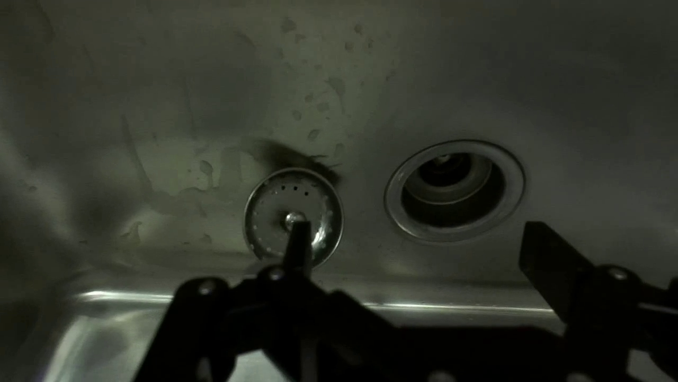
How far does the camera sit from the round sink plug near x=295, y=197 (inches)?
12.6 in
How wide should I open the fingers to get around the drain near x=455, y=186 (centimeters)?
11.4 cm
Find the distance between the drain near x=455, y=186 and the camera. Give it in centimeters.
34.1 cm
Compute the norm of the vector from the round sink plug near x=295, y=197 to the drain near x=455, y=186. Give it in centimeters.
14.0 cm
